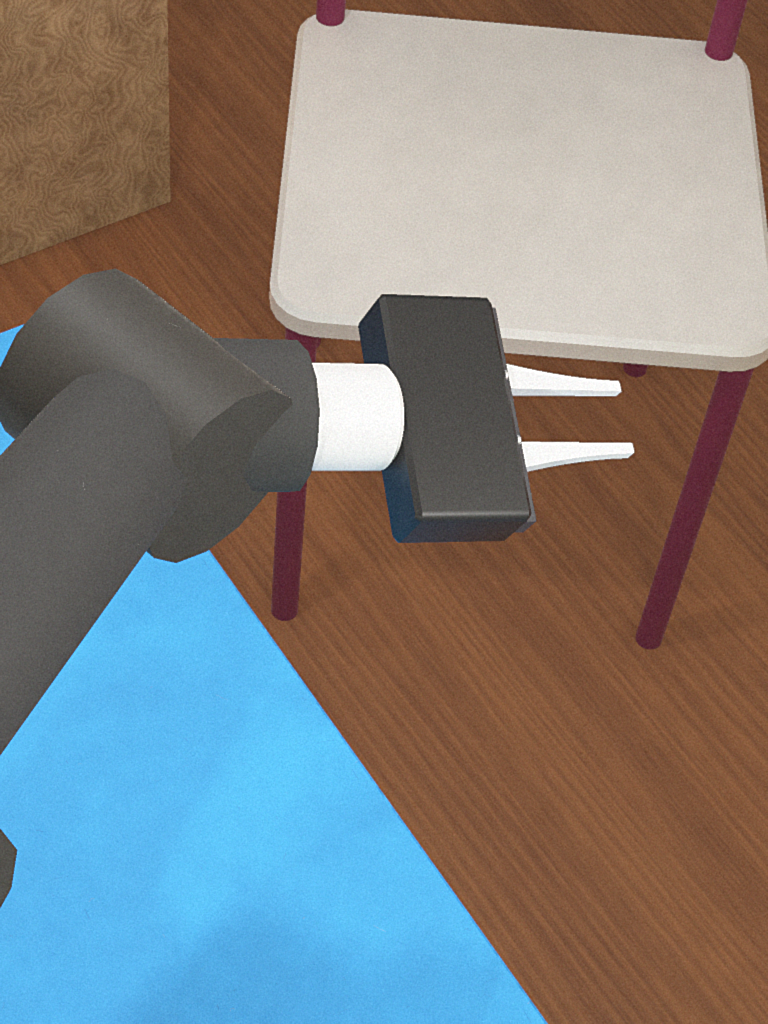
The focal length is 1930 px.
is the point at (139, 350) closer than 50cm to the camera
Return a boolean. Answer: false
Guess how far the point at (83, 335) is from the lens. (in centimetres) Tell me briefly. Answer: Roughly 83.2cm from the viewpoint.
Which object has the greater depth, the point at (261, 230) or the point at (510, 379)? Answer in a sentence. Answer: The point at (261, 230) is the farther one.
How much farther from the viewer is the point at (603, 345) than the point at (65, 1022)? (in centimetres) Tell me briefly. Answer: by 62.2cm
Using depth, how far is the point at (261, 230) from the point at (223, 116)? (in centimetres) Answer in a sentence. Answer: I'd say 21.1cm.
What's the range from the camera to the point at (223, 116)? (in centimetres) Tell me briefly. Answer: Roughly 245.9cm.
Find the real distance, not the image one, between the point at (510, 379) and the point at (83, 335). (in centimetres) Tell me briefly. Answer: Close to 21.9cm.
